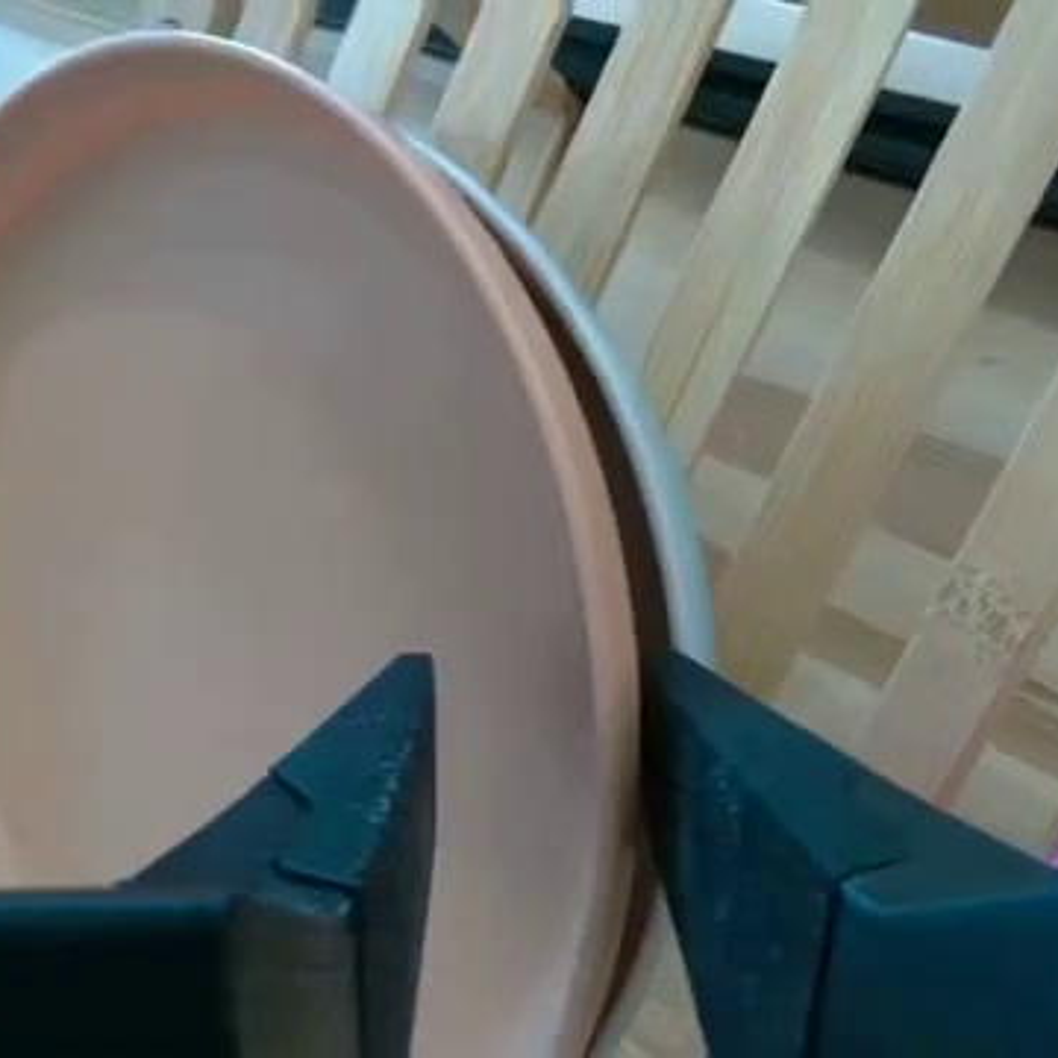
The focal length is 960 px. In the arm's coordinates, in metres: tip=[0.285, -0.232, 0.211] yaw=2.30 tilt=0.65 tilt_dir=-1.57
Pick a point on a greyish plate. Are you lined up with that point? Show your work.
Greyish plate: at (662, 559)
Where the gripper would land, going straight down: (579, 685)
Error right in the picture ≈ 0.013 m
Error up in the picture ≈ 0.016 m
Picture right, in the arm's axes = (cos(yaw), sin(yaw)) = (cos(2.30), sin(2.30)) = (-0.666, 0.746)
Picture up, in the arm's axes = (-sin(yaw), cos(yaw)) = (-0.746, -0.666)
Move = error right · picture right + error up · picture up = 0.013 · (-0.666, 0.746) + 0.016 · (-0.746, -0.666) = (-0.021, -0.001) m
New position = tip + move = (0.285, -0.232) + (-0.021, -0.001) = (0.264, -0.233) m
Distance to move = √((-0.021)² + (-0.001)²) = 0.021 m
Lined up (within 0.02 m)? 0.021 ≥ 0.02, so no
